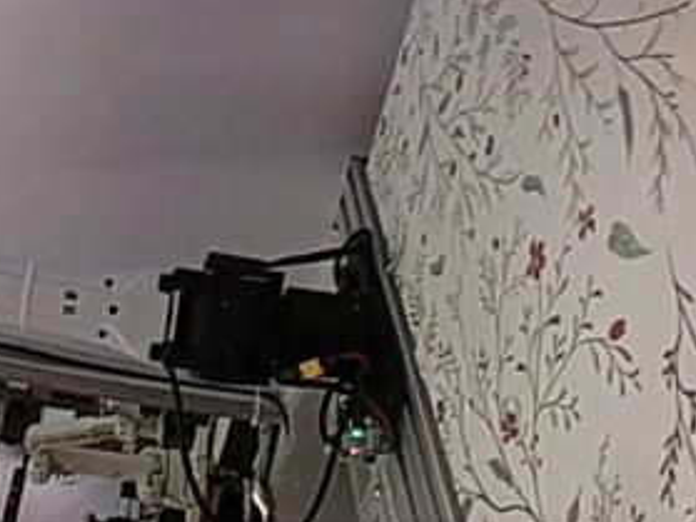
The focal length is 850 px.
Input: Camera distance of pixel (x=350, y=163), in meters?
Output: 0.78m.
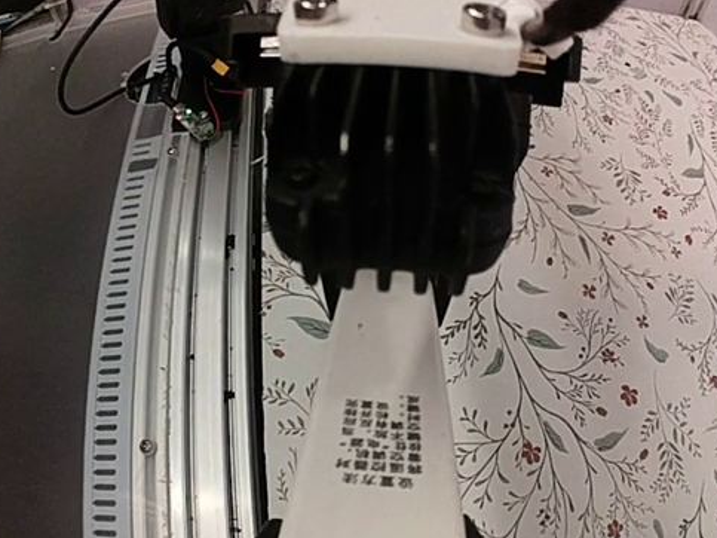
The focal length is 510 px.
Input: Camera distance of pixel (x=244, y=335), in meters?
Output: 0.37m.
